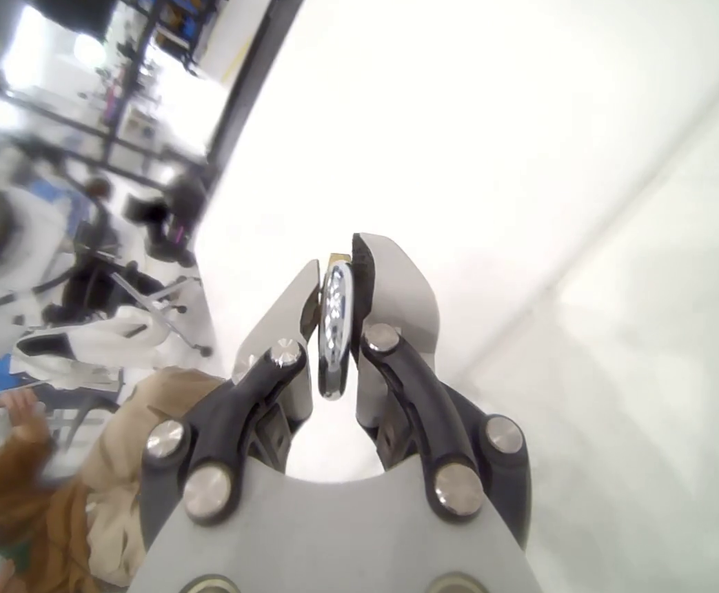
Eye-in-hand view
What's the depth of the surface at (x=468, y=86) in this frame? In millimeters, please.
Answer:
182 mm
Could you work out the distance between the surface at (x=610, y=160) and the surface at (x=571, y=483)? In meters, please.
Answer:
0.123 m
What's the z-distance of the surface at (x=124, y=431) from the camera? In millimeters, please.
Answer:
808 mm
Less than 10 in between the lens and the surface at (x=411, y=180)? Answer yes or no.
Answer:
yes
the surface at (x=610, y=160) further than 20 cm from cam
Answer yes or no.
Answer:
no
